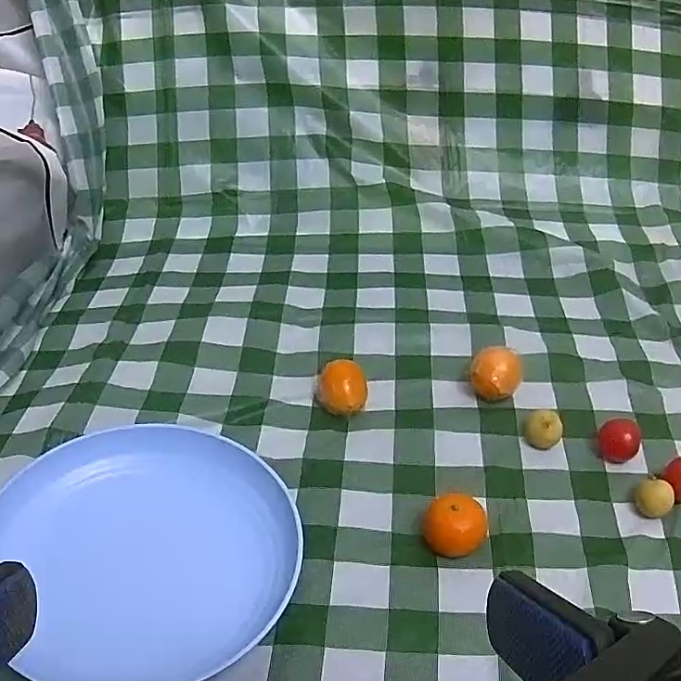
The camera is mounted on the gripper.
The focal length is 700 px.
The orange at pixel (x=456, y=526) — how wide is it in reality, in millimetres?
38 millimetres
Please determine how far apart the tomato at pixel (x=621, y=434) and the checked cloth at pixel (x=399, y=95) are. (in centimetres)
41.6 centimetres
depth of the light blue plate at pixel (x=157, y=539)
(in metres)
0.416 metres
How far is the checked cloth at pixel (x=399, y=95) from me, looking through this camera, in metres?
0.650 metres
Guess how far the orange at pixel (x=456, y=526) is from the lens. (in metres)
0.387 metres
